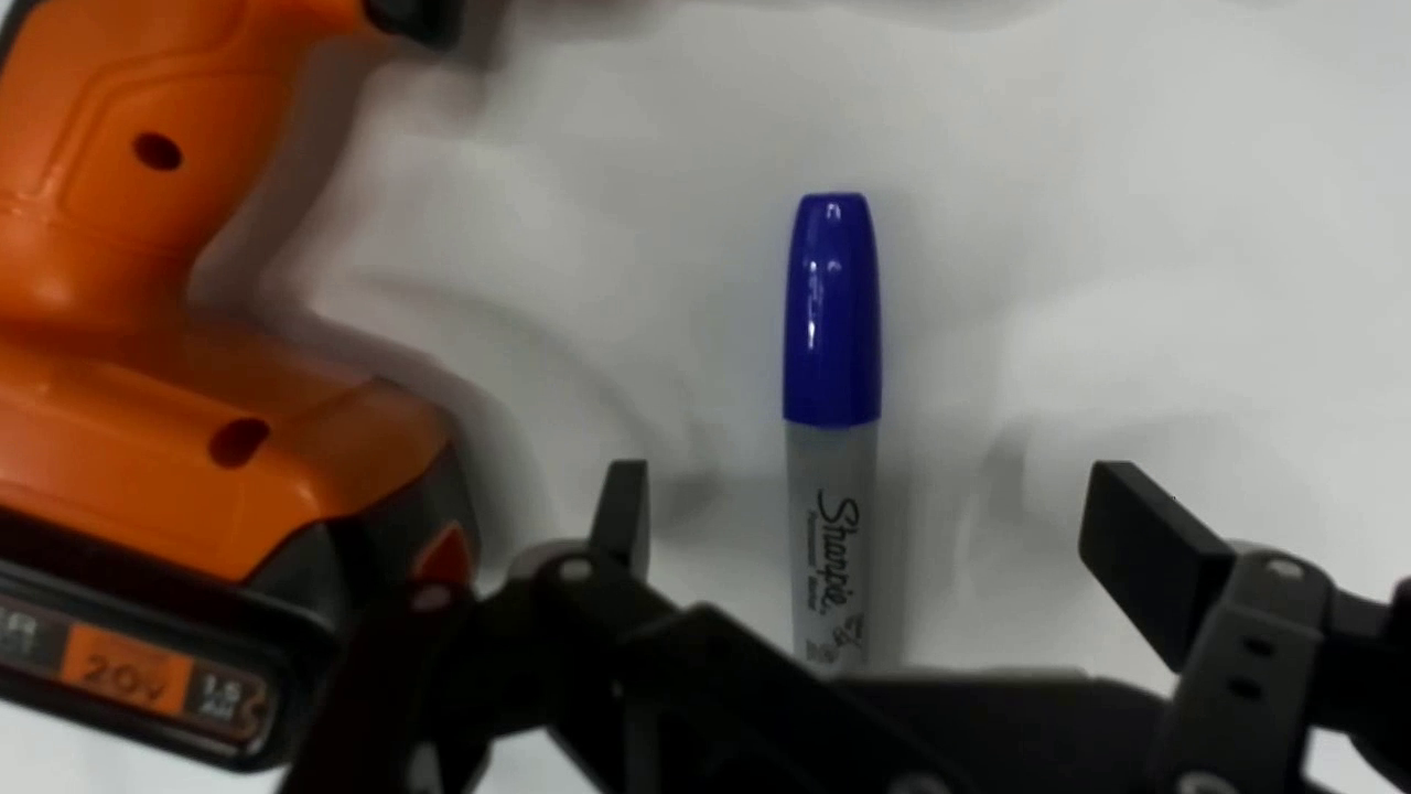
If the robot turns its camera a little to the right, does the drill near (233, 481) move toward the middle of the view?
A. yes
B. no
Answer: B
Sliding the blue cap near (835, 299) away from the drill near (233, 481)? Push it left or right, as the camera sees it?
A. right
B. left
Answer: A
